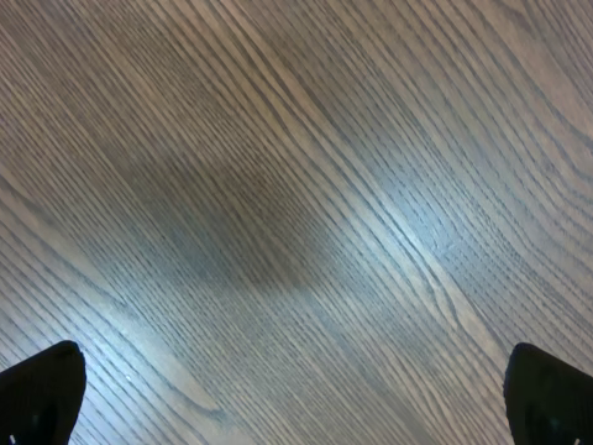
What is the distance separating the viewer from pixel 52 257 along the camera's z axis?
0.232 meters

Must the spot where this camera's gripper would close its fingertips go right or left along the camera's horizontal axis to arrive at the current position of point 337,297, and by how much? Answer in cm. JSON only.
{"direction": "right", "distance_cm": 2.7}

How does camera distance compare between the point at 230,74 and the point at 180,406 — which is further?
the point at 180,406

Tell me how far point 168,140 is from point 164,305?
0.097m

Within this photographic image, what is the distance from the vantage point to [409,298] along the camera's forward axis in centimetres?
24.3

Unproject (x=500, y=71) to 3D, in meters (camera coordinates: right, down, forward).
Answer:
(0.116, -0.086, 0.228)

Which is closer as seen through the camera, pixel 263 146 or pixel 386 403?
pixel 263 146

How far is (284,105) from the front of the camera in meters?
0.226

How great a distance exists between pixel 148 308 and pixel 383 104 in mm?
182

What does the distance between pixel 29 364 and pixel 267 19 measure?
204 millimetres

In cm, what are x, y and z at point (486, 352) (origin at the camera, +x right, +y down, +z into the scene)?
(11.7, 8.1, 24.9)

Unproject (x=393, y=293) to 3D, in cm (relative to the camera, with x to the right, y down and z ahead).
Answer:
(5.8, 4.3, 24.2)

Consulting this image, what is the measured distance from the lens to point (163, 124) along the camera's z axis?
22.5 centimetres

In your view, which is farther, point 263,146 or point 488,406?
point 488,406

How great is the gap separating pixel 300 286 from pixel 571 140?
7.07 inches

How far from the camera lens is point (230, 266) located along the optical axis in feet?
0.775

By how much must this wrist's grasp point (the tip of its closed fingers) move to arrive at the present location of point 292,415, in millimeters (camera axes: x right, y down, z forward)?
(0, 87, 154)

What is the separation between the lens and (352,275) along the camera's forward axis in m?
0.240

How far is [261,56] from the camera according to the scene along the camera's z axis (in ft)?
0.731

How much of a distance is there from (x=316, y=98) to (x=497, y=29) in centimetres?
10.8

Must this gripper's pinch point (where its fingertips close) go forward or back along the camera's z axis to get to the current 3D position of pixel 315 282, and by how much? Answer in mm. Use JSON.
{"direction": "forward", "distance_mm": 144}

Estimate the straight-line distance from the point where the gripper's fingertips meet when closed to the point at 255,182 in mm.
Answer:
149

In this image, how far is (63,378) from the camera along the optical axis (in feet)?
0.261

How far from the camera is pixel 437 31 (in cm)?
22.4

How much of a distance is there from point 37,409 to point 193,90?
18.7cm
